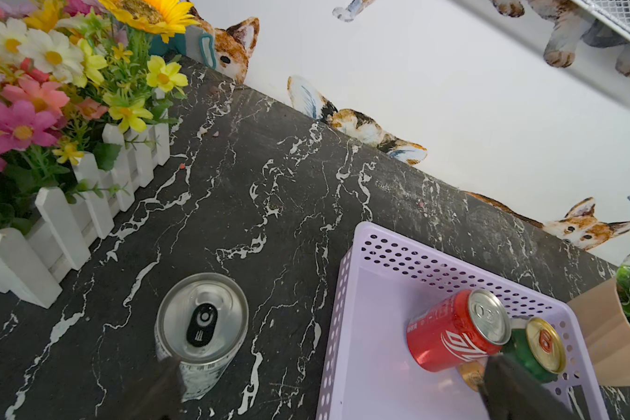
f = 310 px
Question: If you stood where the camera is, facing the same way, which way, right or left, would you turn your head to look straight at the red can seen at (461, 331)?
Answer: Right.

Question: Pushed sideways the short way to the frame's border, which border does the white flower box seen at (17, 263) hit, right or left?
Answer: Left.

